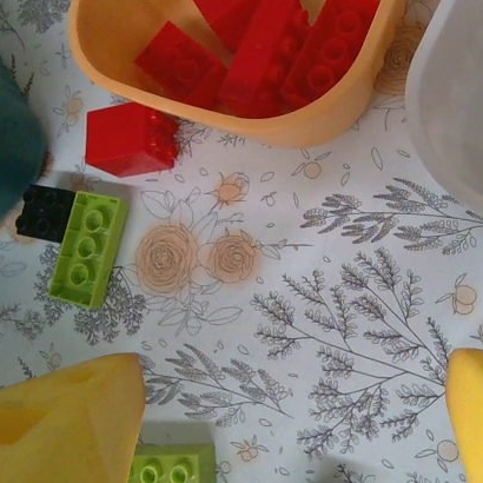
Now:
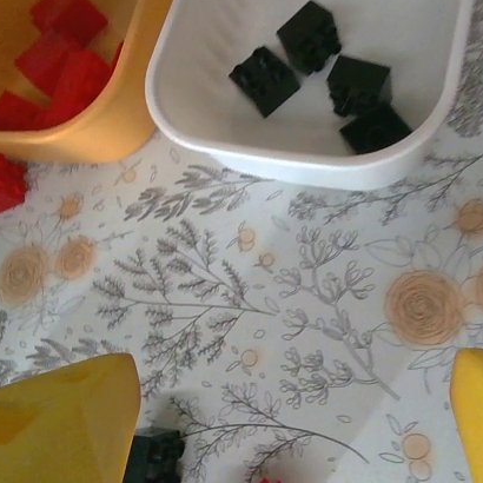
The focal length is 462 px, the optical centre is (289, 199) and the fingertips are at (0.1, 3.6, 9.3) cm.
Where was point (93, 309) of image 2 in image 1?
[252, 328]
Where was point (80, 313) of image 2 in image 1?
[235, 329]
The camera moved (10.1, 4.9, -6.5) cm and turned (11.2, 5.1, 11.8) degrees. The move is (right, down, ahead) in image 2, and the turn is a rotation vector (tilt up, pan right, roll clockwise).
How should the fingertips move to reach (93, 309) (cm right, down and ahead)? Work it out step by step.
In image 1: (252, 328)
Lens distortion: small
Corrected for the turn = (252, 328) rotated by (-11.2, -5.1, -11.8) degrees = (245, 443)
Disparity in x = 245 − 93 = 152 px
Pixels from centre = 245 − 289 = -44 px
Depth = (focal length × move right − pixels from centre × move ahead) / disparity = (462 × 10.1 − (-44) × (-6.5)) / 152 = (4666.2 − 286) / 152 = 4380.2 / 152 = 28.8 cm
Right of the camera = (x − centre x) × depth / focal length = (93 − 289) × 28.8 / 462 = -12.2 cm
Down from the camera = (y − centre y) × depth / focal length = (309 − 199) × 28.8 / 462 = 6.9 cm
Offset = (right, down, depth) − fingertips = (-12.2, 6.9, 28.8) − (0.1, 3.6, 9.3) = (-12.3, 3.3, 19.5) cm
Between the fingers? no
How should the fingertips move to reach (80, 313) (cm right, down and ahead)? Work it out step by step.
In image 1: (235, 329)
Lens distortion: small
Corrected for the turn = (235, 329) rotated by (-11.2, -5.1, -11.8) degrees = (227, 449)
Disparity in x = 227 − 80 = 147 px
Pixels from centre = 227 − 289 = -62 px
Depth = (focal length × move right − pixels from centre × move ahead) / disparity = (462 × 10.1 − (-62) × (-6.5)) / 147 = (4666.2 − 403) / 147 = 4263.2 / 147 = 29.0 cm
Right of the camera ≈ -13.3 cm
Down from the camera ≈ 7.2 cm
Offset = (right, down, depth) − fingertips = (-13.3, 7.2, 29.0) − (0.1, 3.6, 9.3) = (-13.4, 3.6, 19.7) cm
Between the fingers? no
